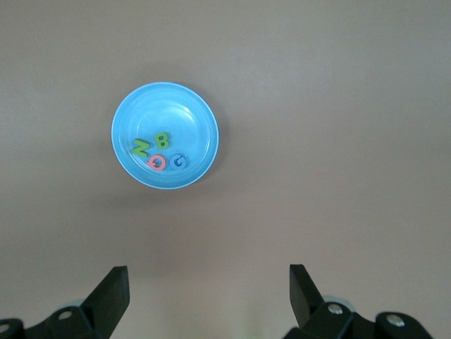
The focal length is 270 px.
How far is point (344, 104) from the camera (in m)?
0.52
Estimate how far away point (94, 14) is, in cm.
47.3
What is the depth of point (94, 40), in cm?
48.3
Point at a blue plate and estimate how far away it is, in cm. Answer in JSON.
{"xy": [165, 133], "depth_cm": 51.9}
